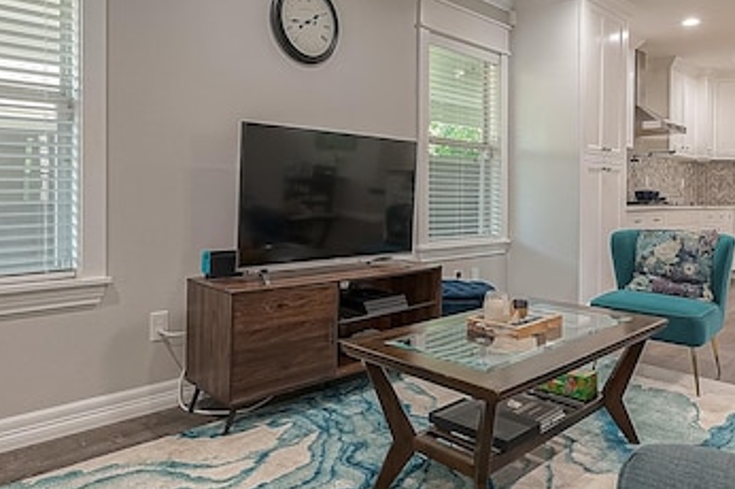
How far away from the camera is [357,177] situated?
10.0ft

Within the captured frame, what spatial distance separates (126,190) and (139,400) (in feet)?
3.12

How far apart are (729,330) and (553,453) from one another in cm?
300

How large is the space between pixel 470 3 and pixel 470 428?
3.41 metres

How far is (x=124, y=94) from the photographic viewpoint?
2.44 meters

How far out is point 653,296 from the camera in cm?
322

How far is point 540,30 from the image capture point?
4.32m

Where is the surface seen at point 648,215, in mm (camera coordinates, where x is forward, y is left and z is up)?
(6066, -3037, 335)

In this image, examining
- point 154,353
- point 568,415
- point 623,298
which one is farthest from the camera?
point 623,298

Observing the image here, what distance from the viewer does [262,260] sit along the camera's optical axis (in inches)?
106

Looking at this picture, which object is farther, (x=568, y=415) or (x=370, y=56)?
(x=370, y=56)

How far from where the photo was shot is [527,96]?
4.44 m

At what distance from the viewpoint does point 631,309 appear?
10.2ft

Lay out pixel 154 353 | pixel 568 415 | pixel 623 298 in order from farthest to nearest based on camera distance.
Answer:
pixel 623 298 → pixel 154 353 → pixel 568 415

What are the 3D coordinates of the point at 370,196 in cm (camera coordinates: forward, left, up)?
(313, -2, 28)

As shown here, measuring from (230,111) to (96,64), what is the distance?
659mm

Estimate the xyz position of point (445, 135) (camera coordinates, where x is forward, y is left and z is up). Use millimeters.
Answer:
(4092, -573, 823)

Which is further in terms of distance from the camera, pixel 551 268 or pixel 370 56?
pixel 551 268

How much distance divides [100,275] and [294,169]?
39.1 inches

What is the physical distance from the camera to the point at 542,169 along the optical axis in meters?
4.38

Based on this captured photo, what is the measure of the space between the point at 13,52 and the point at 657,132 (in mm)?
5595

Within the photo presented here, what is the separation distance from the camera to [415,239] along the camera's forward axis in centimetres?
384

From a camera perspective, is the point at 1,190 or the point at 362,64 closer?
the point at 1,190
